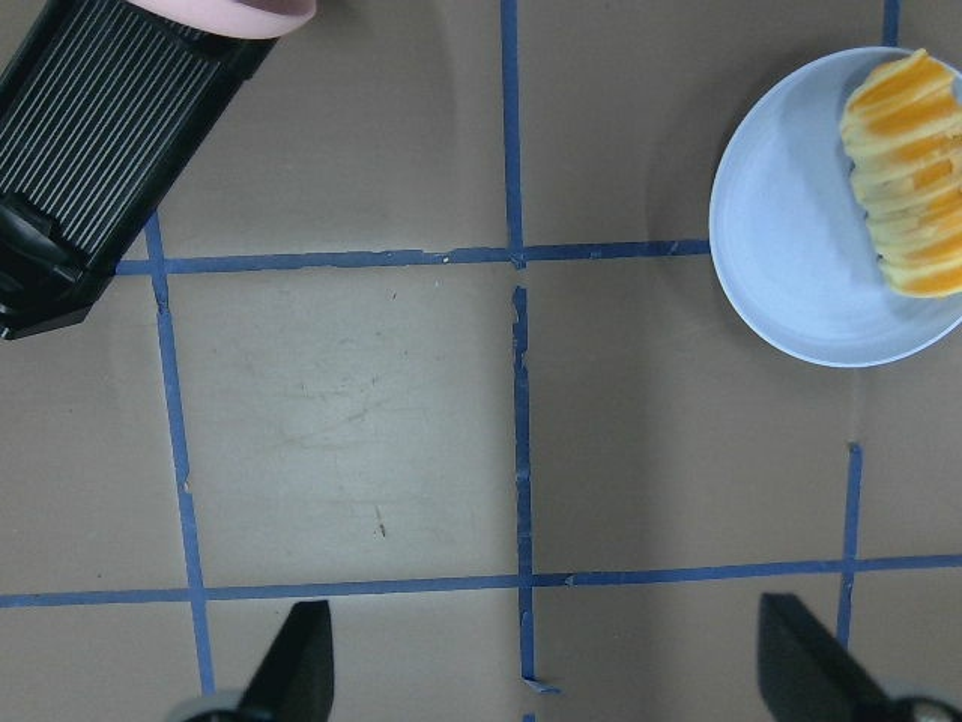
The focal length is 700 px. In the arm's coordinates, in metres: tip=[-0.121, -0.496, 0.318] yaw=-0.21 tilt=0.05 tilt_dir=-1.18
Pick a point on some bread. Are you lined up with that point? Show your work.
Bread: pixel (910, 172)
Spot straight below the gripper: (492, 374)
Error right in the picture ≈ 0.249 m
Error up in the picture ≈ 0.125 m
Picture right, in the arm's axes = (cos(yaw), sin(yaw)) = (cos(-0.21), sin(-0.21)) = (0.978, -0.208)
Picture up, in the arm's axes = (-sin(yaw), cos(yaw)) = (0.208, 0.978)
Move = error right × picture right + error up × picture up = 0.249 × (0.978, -0.208) + 0.125 × (0.208, 0.978) = (0.270, 0.070) m
Target = tip + move = (-0.121, -0.496) + (0.270, 0.070) = (0.149, -0.426) m
Distance to move = √(0.270² + 0.070²) = 0.279 m
Lined up (within 0.02 m)? 0.279 ≥ 0.02, so no
